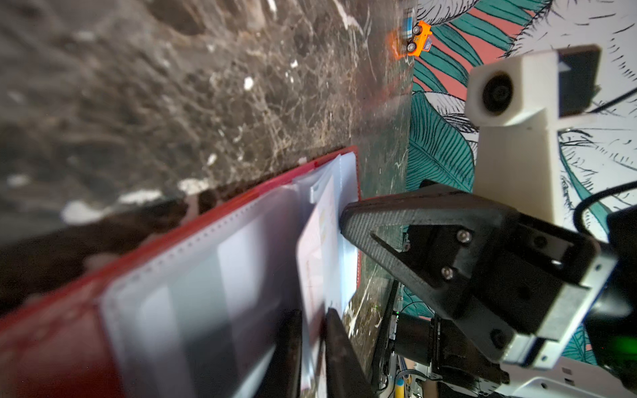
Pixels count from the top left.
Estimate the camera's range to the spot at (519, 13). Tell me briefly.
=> Close to 0.464 metres.
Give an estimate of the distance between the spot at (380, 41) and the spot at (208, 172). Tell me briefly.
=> That's roughly 0.223 metres.
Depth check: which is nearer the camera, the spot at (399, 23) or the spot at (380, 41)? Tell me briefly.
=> The closer one is the spot at (380, 41).
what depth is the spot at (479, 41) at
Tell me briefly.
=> The camera is 0.501 metres from the spot at (479, 41).
